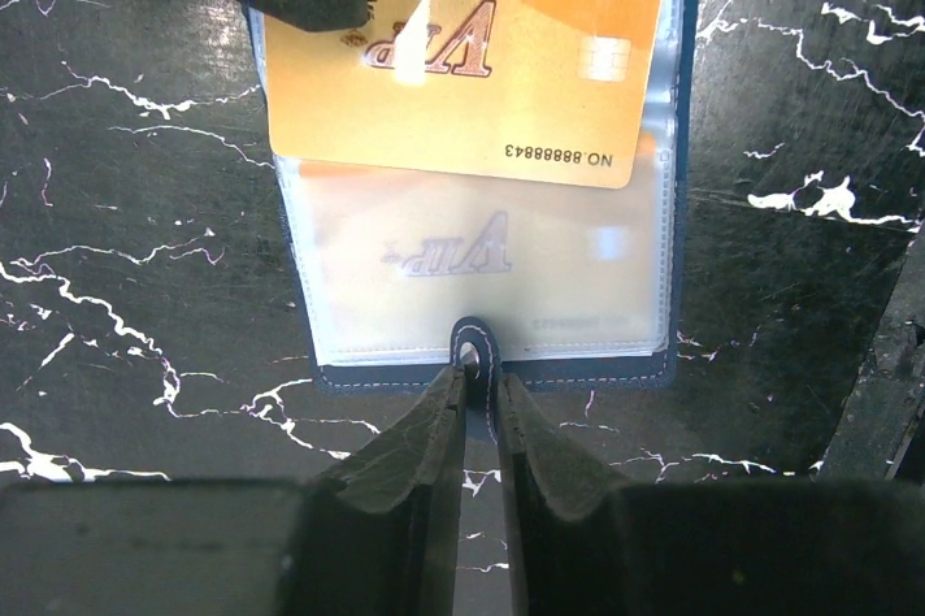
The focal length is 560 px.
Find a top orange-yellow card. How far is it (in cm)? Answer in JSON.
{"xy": [483, 87], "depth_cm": 12.5}
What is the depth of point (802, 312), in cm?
15.3
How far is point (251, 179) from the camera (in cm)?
15.0
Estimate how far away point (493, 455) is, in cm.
17.7
